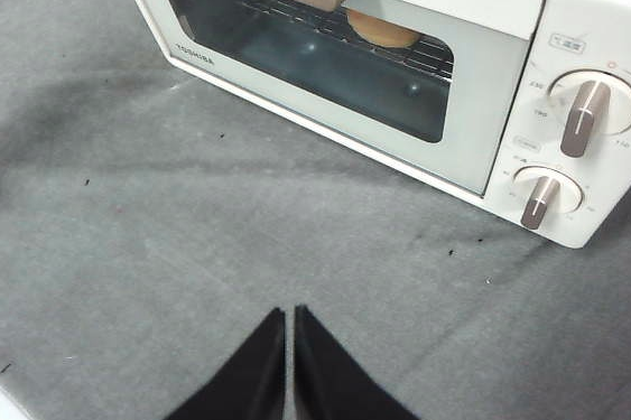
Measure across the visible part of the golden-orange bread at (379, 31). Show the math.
Physical size ≈ 4.3 cm
Endpoints: (348, 21), (413, 43)
Size in pixels = √((413 - 348)² + (43 - 21)²) = 69 px
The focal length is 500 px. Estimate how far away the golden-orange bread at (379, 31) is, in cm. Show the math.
Depth = focal length × physical size / size in pixels = 500 × 4.3 / 69 = 31.2 cm
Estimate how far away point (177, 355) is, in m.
0.357
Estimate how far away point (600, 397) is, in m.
0.300
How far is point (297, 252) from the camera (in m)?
0.381
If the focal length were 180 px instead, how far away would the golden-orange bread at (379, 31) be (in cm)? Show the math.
Depth = focal length × physical size / size in pixels = 180 × 4.3 / 69 = 11.2 cm
